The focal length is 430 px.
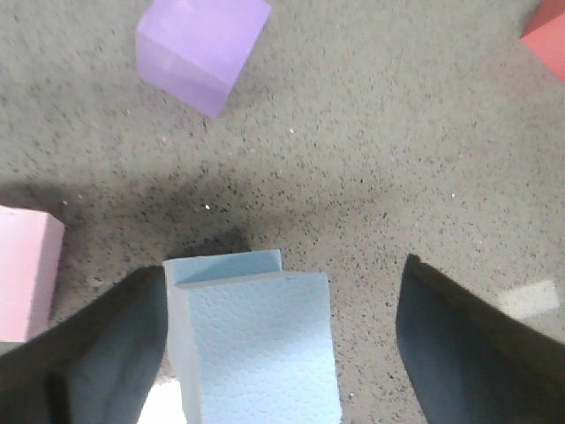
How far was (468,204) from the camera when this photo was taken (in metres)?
0.37

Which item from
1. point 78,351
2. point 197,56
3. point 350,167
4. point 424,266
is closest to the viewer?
point 78,351

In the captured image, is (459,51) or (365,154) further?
(459,51)

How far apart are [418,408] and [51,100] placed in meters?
0.33

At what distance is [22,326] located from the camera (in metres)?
0.20

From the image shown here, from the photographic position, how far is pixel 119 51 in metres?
0.29

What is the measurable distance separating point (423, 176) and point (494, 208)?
74 millimetres

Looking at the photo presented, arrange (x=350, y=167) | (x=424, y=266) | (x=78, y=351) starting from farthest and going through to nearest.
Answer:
(x=350, y=167) → (x=424, y=266) → (x=78, y=351)

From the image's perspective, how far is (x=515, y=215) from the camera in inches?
14.95

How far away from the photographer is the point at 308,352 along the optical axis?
17.4 cm

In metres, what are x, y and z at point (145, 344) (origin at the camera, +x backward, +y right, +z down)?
(-0.096, -0.030, 0.034)

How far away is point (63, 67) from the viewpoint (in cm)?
28.0

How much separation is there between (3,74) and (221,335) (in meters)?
0.22

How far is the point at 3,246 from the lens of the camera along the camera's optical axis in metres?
0.20

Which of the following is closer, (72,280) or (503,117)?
(72,280)

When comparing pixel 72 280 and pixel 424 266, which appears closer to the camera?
pixel 424 266

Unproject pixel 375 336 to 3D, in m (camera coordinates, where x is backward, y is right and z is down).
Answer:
(-0.318, 0.068, 0.105)

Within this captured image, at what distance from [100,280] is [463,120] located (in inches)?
12.40

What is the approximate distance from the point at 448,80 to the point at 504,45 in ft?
0.26

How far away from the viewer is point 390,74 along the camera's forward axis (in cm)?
36.4

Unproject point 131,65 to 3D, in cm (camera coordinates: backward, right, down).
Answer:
(-29.4, -10.3, -8.5)

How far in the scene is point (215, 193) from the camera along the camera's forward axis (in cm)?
29.8
